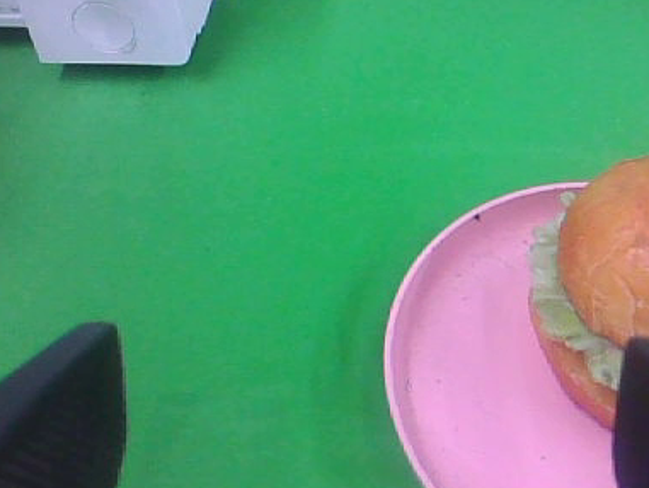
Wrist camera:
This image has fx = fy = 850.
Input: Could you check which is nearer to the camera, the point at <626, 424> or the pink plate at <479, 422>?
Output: The point at <626, 424>, it seems.
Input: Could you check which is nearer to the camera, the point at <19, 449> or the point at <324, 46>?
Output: The point at <19, 449>, it seems.
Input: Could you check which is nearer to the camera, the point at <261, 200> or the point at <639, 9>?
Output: The point at <261, 200>, it seems.
